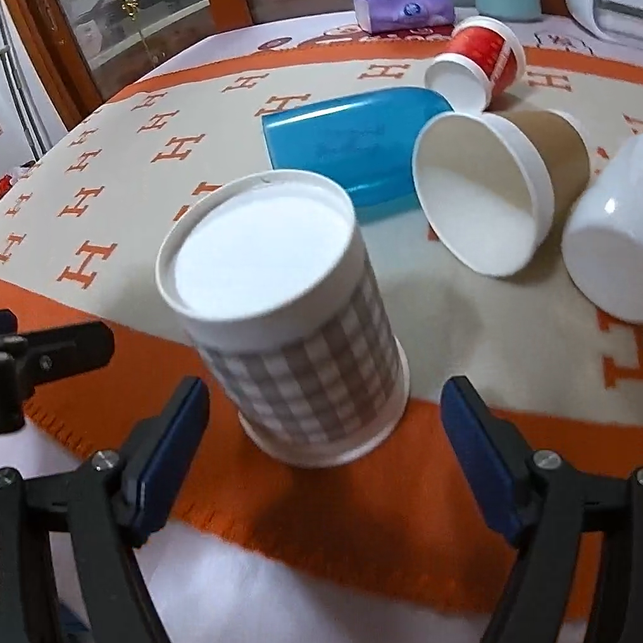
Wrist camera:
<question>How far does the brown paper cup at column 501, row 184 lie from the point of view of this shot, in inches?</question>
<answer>6 in</answer>
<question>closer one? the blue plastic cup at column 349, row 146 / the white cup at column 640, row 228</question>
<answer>the white cup</answer>
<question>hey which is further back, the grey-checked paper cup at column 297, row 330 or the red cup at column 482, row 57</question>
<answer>the red cup</answer>
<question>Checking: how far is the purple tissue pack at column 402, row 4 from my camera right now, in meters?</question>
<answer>0.44 m</answer>
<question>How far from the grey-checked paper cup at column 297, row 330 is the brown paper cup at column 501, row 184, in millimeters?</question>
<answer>108 mm</answer>
